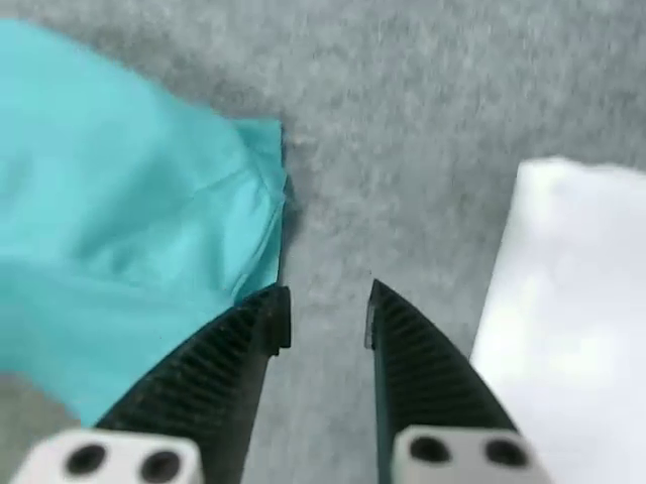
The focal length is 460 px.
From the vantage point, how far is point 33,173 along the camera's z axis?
7.79 inches

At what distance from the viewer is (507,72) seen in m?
0.190

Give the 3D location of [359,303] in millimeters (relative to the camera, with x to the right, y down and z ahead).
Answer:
(19, 30, 208)

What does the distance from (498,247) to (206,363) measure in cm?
14.7

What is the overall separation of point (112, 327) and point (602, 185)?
21.6 cm

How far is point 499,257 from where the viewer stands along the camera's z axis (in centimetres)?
20.0

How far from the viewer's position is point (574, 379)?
0.197m

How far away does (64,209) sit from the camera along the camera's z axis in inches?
7.81

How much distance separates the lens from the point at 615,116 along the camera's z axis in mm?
192

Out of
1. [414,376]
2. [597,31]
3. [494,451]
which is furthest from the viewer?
[597,31]

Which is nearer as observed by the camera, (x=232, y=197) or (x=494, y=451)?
(x=494, y=451)

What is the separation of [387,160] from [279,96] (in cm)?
5.3

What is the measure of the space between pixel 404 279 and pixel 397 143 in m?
0.060

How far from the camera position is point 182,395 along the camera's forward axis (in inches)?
3.55

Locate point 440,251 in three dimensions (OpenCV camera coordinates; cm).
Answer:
(5.4, 0.7, 20.3)

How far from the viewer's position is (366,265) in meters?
0.205

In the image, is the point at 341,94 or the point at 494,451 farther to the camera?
the point at 341,94

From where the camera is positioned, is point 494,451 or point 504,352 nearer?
point 494,451

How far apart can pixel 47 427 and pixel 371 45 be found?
231mm

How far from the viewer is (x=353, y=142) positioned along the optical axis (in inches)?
7.71

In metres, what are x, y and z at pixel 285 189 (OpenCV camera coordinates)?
(-0.014, -0.021, 0.200)

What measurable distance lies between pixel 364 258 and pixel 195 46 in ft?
0.377

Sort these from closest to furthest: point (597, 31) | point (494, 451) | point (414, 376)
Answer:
point (494, 451)
point (414, 376)
point (597, 31)
